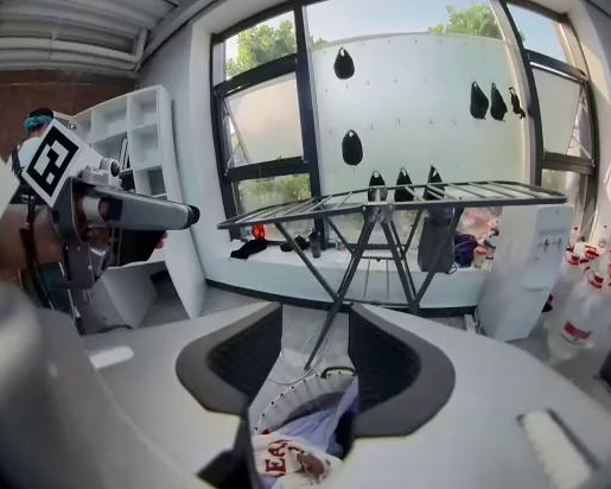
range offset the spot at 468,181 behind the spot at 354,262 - 37.0 cm
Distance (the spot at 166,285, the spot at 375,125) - 262.3 cm
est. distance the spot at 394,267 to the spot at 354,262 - 65.3 cm
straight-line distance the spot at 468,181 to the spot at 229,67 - 222.5 cm
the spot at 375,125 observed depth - 100.9 cm
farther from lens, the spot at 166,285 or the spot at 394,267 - the spot at 166,285
